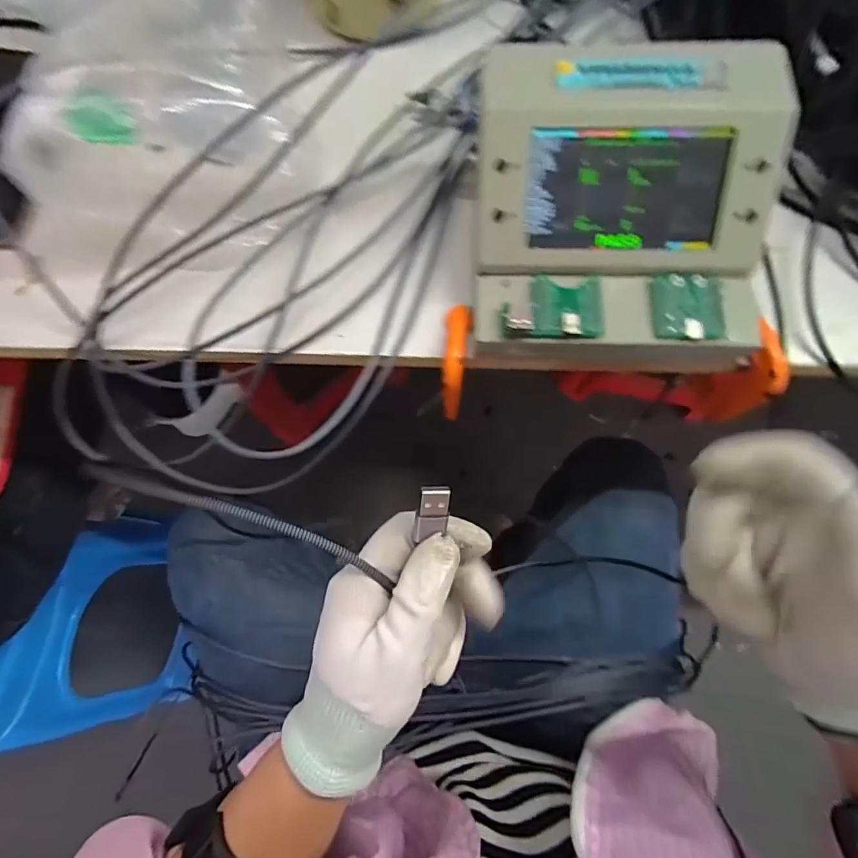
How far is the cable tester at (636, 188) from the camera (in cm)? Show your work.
Edge pixels: (647, 42), (647, 372)
Actual size ≈ 19.4 cm
Size in pixels = 372 - 42 = 330 px
Focal length ≈ 480 px
Depth = focal length * actual size / size in pixels = 480 * 19.4 / 330 = 28.2 cm
